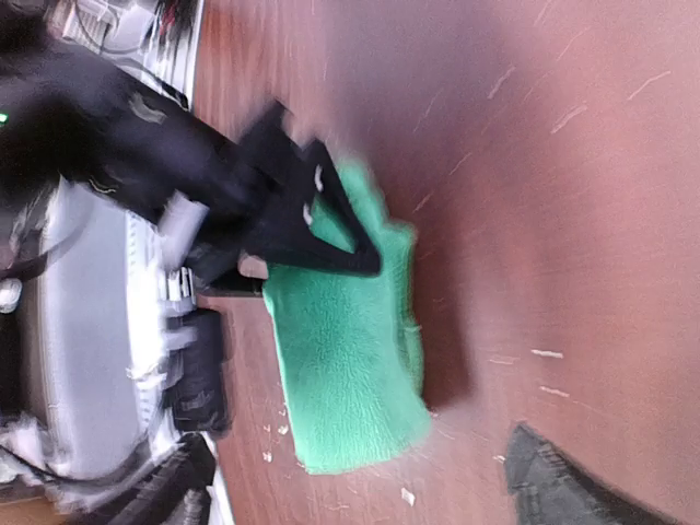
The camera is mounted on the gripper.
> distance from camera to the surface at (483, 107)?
about 19.9 cm
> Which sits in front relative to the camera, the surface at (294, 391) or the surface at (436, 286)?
the surface at (294, 391)
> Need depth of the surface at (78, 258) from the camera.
about 46.4 cm
